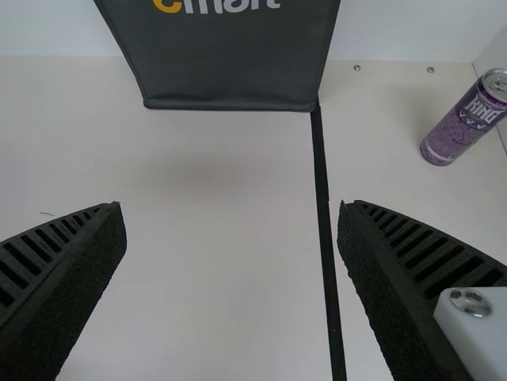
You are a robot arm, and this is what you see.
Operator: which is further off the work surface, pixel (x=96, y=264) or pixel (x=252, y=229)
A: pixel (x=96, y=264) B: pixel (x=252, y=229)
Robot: A
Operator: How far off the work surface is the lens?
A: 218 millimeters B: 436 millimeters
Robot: B
